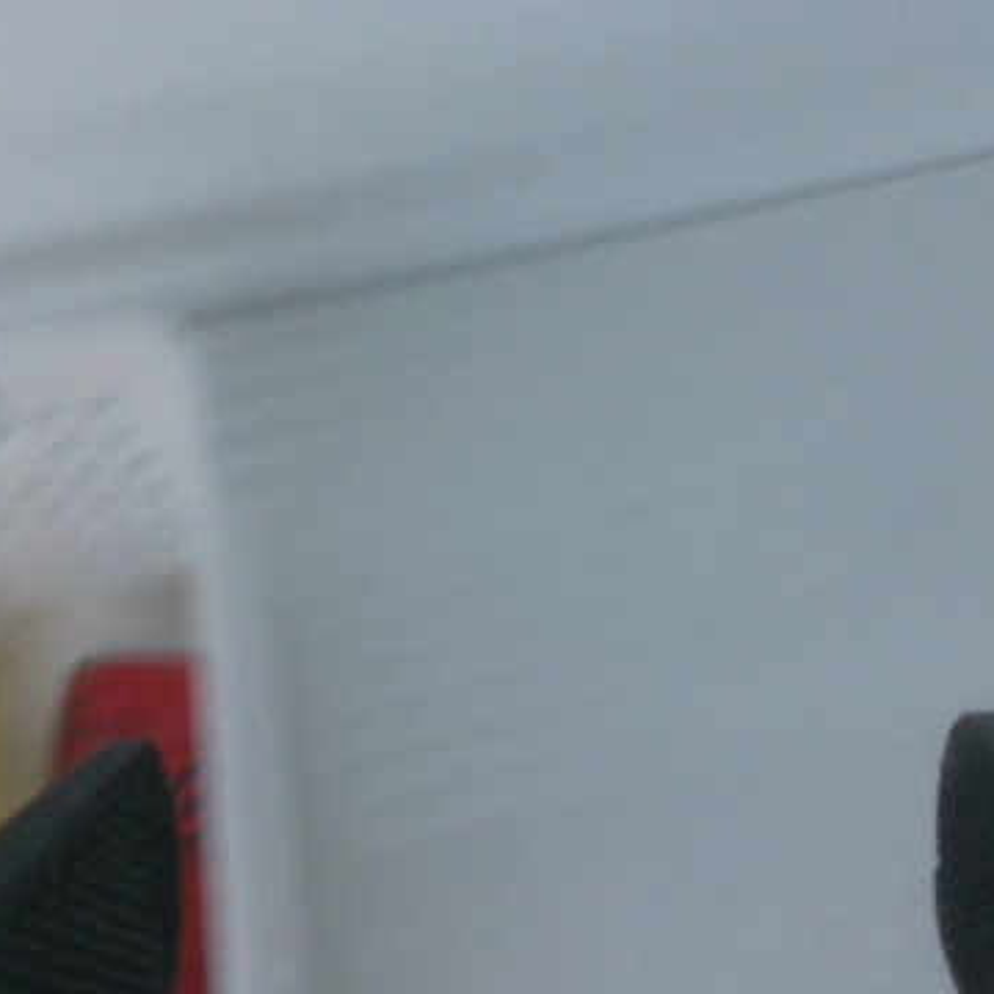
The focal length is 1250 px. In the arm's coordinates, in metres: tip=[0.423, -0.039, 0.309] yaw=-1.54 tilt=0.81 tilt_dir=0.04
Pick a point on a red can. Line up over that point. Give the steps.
Red can: pixel (136, 705)
Where the gripper would land: (574, 991)
Gap right in the picture ≈ -0.128 m
Gap up in the picture ≈ 0.084 m
Picture right, in the arm's axes = (cos(yaw), sin(yaw)) = (cos(-1.54), sin(-1.54)) = (0.031, -1.000)
Picture up, in the arm's axes = (-sin(yaw), cos(yaw)) = (1.000, 0.031)
Move = gap right × picture right + gap up × picture up = -0.128 × (0.031, -1.000) + 0.084 × (1.000, 0.031) = (0.080, 0.131) m
Target = tip + move = (0.423, -0.039) + (0.080, 0.131) = (0.503, 0.092) m
Distance to move = √(0.080² + 0.131²) = 0.153 m
Already lined up (within 0.02 m)? 0.153 ≥ 0.02, so no
